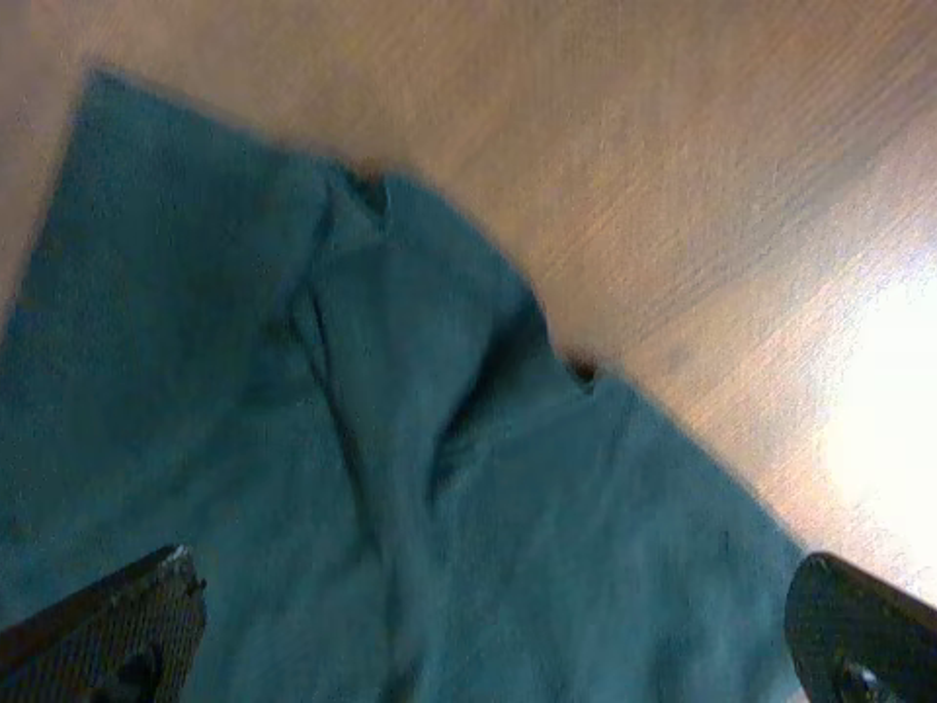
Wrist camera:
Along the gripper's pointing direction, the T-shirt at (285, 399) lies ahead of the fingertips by 20.2 centimeters.
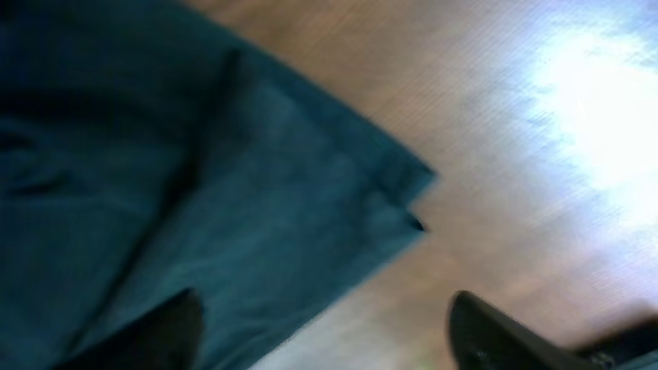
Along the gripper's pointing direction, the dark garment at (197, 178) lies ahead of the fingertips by 10.1 centimeters.
